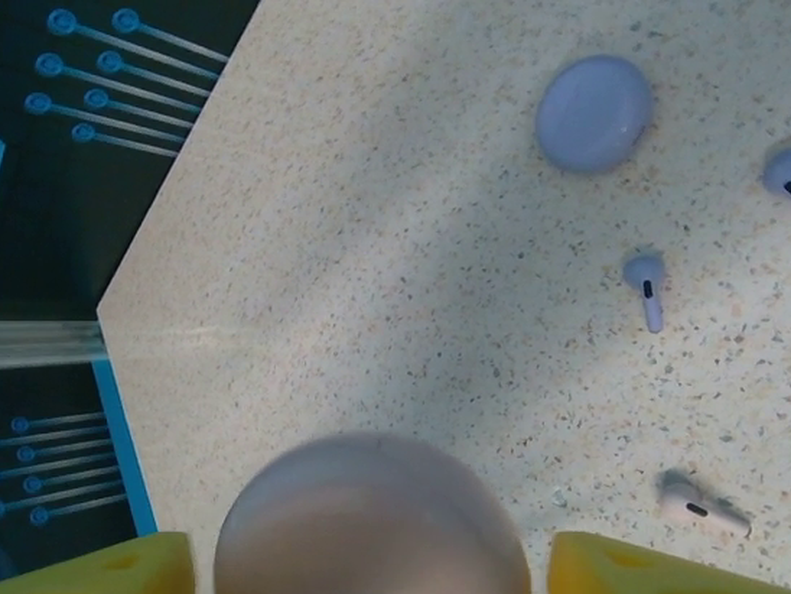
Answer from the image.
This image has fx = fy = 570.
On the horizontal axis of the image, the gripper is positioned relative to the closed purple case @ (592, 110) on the left.
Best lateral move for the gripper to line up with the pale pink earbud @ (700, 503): right.
